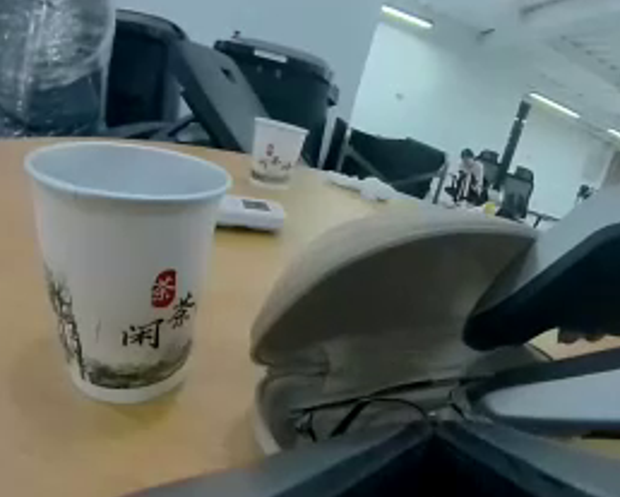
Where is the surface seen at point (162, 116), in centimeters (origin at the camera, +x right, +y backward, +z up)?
(-69.0, -163.8, 58.4)

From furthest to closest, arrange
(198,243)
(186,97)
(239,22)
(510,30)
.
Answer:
(510,30), (239,22), (186,97), (198,243)

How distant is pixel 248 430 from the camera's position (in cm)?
14.3

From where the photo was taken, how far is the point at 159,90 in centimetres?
157.5

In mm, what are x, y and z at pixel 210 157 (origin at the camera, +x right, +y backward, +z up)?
(-171, -621, 151)

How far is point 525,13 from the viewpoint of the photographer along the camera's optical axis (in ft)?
10.032

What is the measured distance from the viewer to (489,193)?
426.1 centimetres

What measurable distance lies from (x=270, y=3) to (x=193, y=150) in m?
1.839

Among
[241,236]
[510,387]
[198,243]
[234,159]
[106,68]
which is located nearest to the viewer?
[510,387]

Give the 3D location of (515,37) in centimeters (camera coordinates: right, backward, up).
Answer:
(220.1, -331.4, 248.1)

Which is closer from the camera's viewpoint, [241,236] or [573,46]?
[241,236]

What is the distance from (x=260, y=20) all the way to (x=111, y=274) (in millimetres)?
2349

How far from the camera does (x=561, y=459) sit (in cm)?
6.3

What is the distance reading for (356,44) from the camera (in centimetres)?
214.8

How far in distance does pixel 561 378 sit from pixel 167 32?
1.862m

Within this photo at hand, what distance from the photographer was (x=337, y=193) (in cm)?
59.9

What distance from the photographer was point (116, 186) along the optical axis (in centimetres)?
16.1

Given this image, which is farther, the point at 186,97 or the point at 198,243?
the point at 186,97

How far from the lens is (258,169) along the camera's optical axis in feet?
1.629

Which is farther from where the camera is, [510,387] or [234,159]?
[234,159]

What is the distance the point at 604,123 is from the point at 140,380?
223.37 inches

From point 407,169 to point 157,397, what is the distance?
1693 mm

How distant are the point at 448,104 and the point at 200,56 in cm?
440.4
